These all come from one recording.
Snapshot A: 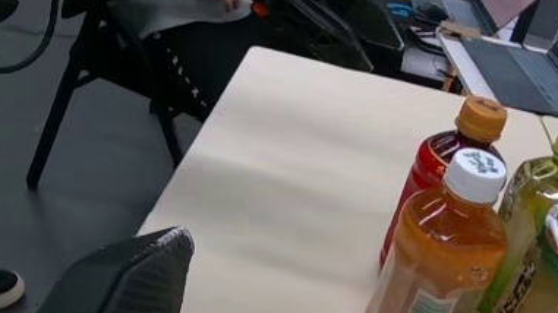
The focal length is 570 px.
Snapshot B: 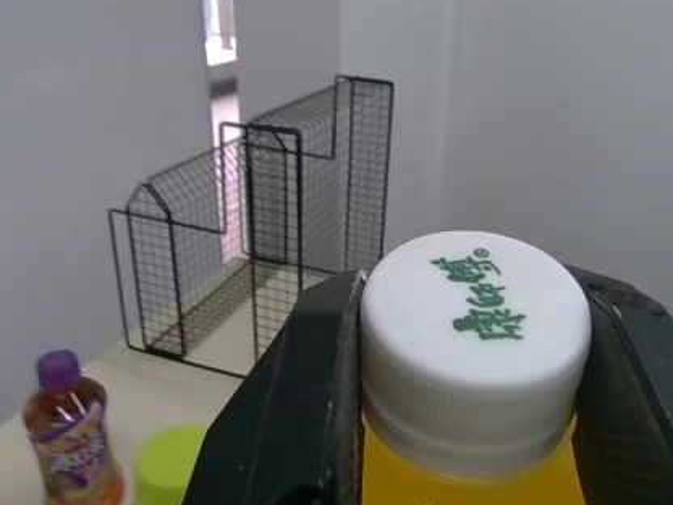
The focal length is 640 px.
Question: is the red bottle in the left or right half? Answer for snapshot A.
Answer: Right

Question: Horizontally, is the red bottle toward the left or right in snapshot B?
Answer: Left

